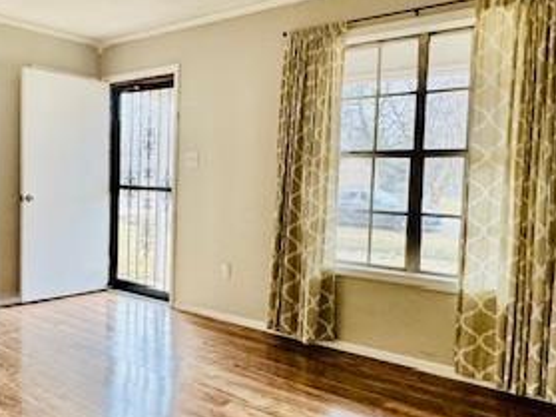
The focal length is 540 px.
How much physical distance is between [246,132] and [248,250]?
0.91 m

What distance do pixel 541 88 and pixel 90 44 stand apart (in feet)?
12.6

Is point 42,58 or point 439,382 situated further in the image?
point 42,58

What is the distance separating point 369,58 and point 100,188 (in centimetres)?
274

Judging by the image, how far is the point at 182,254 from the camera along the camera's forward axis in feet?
15.0

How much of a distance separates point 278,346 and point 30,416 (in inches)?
70.5

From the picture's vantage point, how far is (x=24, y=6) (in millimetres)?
3933

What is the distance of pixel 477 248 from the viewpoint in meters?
3.20

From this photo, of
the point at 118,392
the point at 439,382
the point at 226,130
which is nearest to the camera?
the point at 118,392

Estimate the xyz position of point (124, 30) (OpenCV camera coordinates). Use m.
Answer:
(-1.42, -1.62, 4.72)

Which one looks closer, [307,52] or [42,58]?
[307,52]

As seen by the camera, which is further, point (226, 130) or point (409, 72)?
point (226, 130)

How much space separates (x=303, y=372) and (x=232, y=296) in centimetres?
114

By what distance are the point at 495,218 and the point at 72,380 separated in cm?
247

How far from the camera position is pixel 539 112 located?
119 inches

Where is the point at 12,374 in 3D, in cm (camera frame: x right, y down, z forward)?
(-151, 94, 284)

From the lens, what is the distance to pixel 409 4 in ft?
11.4

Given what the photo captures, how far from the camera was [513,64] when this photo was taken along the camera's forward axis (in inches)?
122

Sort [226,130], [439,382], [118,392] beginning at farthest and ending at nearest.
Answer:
1. [226,130]
2. [439,382]
3. [118,392]

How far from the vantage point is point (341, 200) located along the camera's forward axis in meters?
3.82

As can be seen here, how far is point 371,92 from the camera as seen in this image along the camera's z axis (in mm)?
3703

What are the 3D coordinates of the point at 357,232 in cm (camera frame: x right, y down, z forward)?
(49, 16, 376)

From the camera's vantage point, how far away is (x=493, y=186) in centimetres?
316
